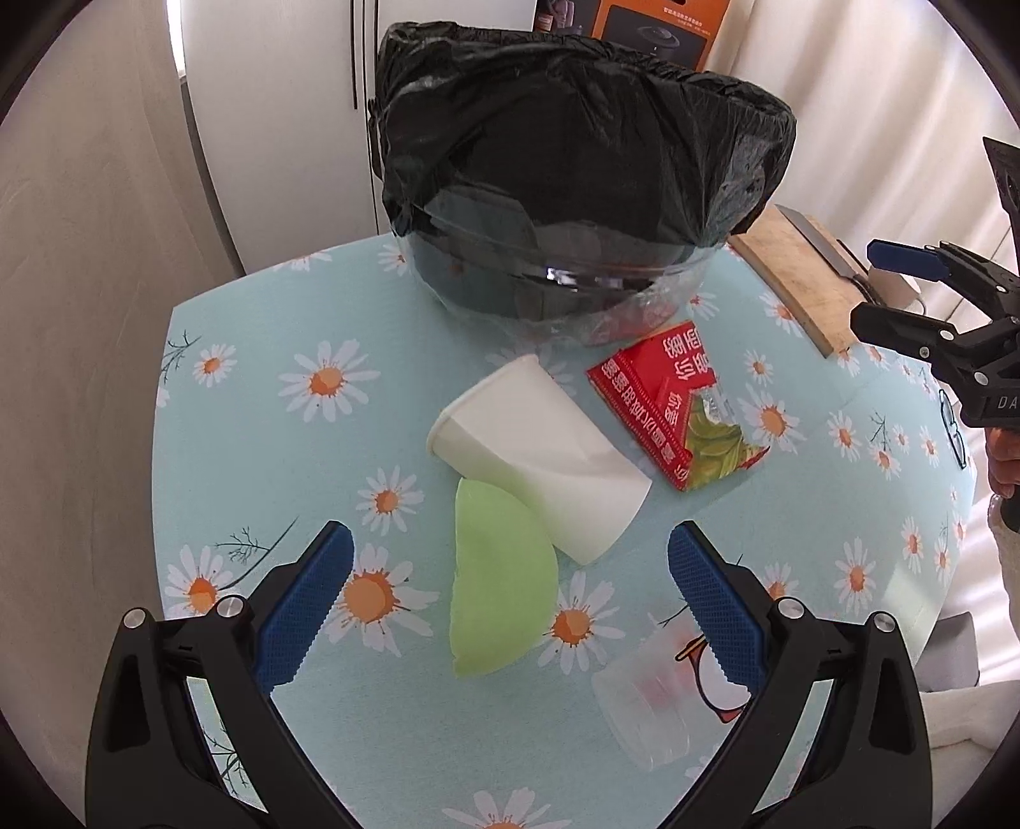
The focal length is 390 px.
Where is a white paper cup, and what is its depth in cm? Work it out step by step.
Pixel: (515, 433)
Opposite edges: (466, 392), (633, 517)
Apparent span = √((633 − 466)² + (517 − 392)²) = 209 px
True span ≈ 8.9 cm
Depth = focal length × true span ÷ apparent span = 390 × 8.9 ÷ 209 = 16.6 cm
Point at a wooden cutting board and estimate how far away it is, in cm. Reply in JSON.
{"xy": [820, 300], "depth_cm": 34.1}
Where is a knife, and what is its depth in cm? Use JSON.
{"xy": [795, 217], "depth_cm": 46.0}
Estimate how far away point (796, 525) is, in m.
0.218
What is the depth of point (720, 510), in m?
0.219
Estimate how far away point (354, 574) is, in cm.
17.9
